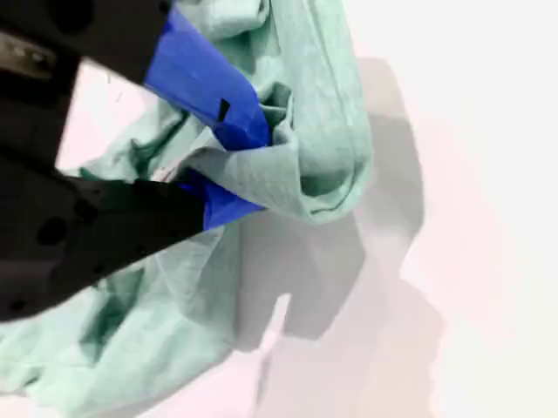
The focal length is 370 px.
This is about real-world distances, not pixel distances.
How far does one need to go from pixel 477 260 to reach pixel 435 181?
3.3 centimetres

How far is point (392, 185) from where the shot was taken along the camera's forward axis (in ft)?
0.463

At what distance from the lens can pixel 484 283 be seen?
113 millimetres

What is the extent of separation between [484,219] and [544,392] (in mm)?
52

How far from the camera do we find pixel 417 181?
0.137 metres

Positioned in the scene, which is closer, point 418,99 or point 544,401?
point 544,401

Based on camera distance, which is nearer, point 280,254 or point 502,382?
point 502,382

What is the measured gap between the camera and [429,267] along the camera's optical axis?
12.3 cm

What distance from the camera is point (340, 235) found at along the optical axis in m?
0.145

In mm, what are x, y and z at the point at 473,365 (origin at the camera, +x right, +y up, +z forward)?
(49, -50, 107)

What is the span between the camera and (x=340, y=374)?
125mm

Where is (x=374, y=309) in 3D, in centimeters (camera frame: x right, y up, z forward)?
(2.6, -4.0, 12.7)

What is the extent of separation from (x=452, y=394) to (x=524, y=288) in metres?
0.038

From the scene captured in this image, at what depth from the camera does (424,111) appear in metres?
0.147

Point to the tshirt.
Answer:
(323, 148)

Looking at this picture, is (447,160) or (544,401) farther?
(447,160)

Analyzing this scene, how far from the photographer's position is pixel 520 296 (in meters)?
0.107
